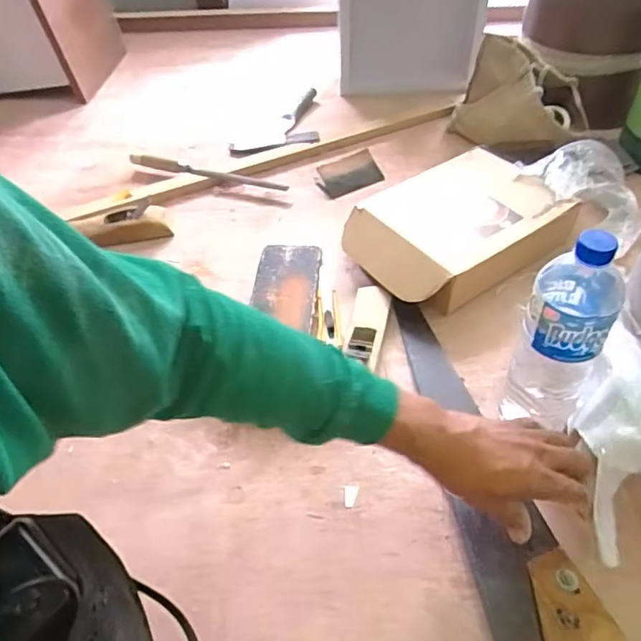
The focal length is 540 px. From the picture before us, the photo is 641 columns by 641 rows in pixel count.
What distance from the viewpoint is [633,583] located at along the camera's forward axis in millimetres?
514

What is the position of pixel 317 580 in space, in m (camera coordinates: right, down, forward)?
(-0.003, 0.253, 0.531)

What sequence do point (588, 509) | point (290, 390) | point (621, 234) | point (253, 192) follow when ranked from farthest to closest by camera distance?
1. point (253, 192)
2. point (621, 234)
3. point (588, 509)
4. point (290, 390)

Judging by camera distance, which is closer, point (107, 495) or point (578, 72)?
point (107, 495)

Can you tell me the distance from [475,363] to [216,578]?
1.289 feet

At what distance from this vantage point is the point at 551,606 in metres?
0.488

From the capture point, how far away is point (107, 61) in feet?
4.245

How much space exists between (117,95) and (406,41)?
746 millimetres

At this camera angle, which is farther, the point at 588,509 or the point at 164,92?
the point at 164,92

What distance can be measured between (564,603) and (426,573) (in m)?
0.122

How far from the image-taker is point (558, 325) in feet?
1.567

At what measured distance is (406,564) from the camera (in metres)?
0.535

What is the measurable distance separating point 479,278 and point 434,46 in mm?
925

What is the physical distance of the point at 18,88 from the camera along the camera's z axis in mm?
1231

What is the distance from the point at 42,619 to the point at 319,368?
0.231 metres

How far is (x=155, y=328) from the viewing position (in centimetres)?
31.3

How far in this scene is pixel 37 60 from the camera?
3.825 ft

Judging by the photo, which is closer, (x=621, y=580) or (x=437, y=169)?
(x=621, y=580)

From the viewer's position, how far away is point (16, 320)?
0.214m

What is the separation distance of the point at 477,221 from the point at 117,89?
37.73 inches

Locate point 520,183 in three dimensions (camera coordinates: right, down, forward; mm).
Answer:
(296, -204, 808)

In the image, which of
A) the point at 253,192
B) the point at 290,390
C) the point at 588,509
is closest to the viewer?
the point at 290,390

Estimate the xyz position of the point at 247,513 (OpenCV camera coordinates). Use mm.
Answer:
(-77, 205, 578)
